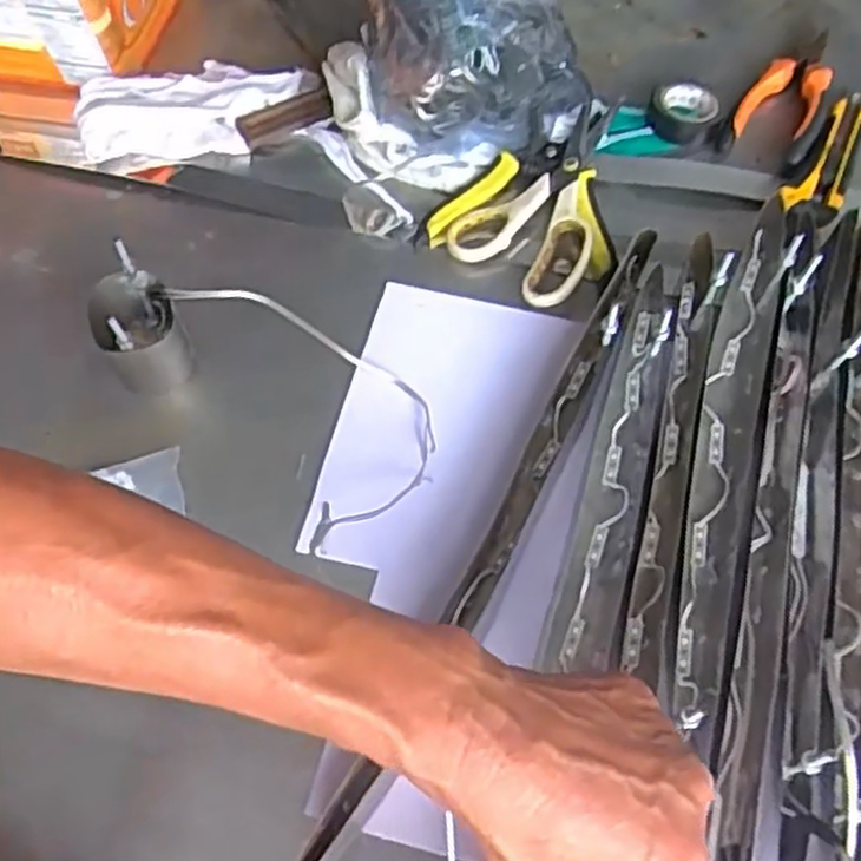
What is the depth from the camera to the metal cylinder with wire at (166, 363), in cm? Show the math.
Edge pixels: (113, 240), (400, 503)
Physical span across the view ≈ 23.6 cm
Apparent span = √((400 − 113)² + (503 − 240)²) = 389 px
Focal length ≈ 860 px
Distance from the camera = focal length × physical span ÷ apparent span = 860 × 23.6 ÷ 389 = 52.2 cm
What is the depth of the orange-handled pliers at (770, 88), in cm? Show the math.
Edge pixels: (827, 31), (720, 156)
Physical span across the view ≈ 12.2 cm
Apparent span = √((827 − 720)² + (156 − 31)²) = 165 px
Distance from the camera = focal length × physical span ÷ apparent span = 860 × 12.2 ÷ 165 = 63.6 cm
